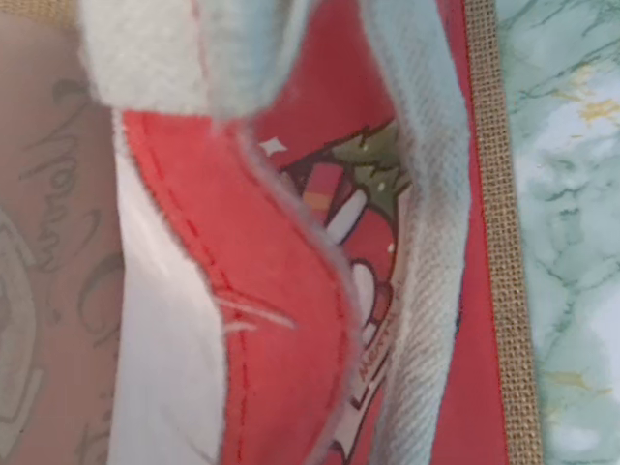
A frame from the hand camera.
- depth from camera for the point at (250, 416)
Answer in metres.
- 0.085 m
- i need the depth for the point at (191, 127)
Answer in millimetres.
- 75 mm
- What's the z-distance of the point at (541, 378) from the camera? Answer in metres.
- 0.264 m
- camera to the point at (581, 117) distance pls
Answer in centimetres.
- 25.7 cm
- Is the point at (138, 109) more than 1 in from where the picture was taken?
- yep
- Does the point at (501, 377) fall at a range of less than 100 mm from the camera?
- nope
